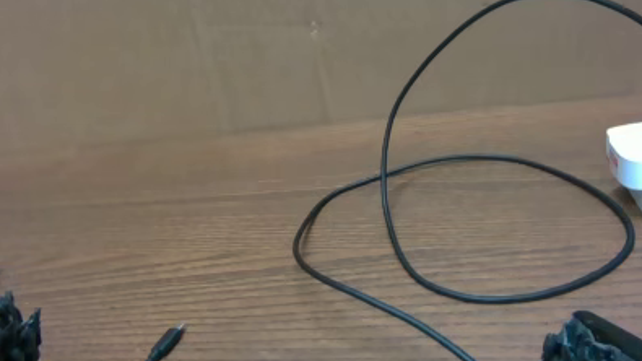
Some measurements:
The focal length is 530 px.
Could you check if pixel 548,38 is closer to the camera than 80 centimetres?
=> Yep.
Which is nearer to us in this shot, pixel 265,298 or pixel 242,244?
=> Pixel 265,298.
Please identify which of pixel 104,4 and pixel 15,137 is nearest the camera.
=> Pixel 104,4.
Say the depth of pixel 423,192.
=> Around 47.9 centimetres.
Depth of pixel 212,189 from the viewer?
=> Around 56.3 centimetres.
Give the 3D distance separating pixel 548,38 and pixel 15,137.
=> Around 74.6 centimetres.
